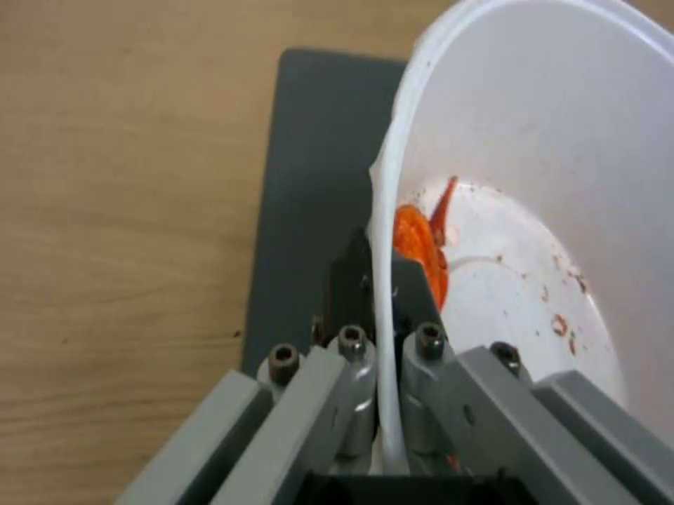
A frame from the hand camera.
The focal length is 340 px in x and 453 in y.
est. distance the orange-red crayfish shell seen at x=422, y=245 to point x=625, y=371:
15.4 cm.
the orange-red crayfish shell seen at x=422, y=245 z distance from camera:
20.2 cm.
d(point x=17, y=293, point x=489, y=84):
32.7 cm.
